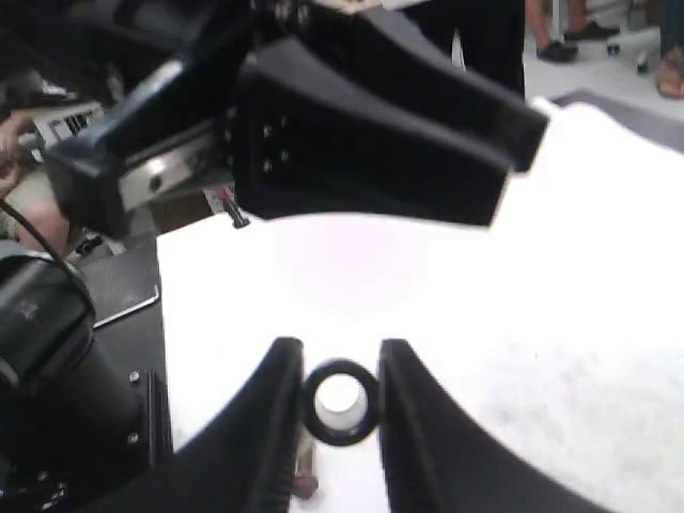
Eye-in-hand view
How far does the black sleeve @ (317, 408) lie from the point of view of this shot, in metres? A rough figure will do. The black sleeve @ (317, 408) sits about 0.11 m away.
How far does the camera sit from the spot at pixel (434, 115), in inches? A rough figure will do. Close to 7 in.
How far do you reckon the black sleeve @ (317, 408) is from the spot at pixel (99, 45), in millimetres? The distance is about 150 mm.
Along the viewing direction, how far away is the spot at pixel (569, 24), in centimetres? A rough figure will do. About 319 cm from the camera.
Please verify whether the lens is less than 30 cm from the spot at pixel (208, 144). Yes.
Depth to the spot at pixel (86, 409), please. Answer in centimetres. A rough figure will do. 39 cm.
